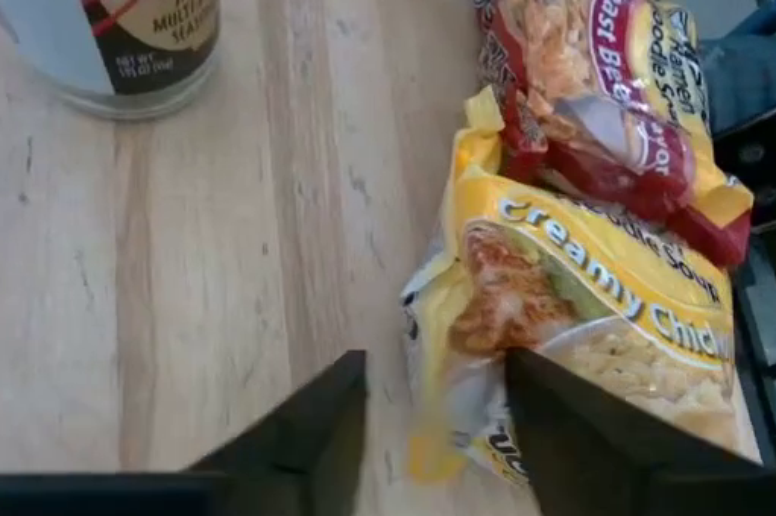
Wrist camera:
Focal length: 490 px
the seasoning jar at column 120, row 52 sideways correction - Left: 7.6 cm.
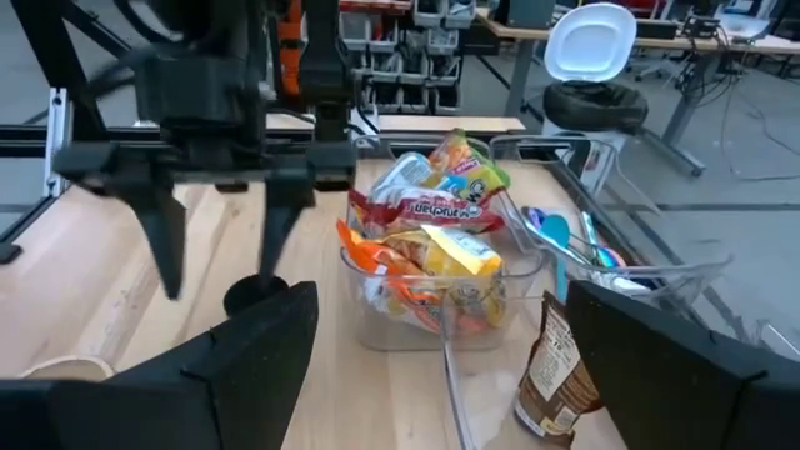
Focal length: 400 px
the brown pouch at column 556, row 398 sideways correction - Right: 9.9 cm.
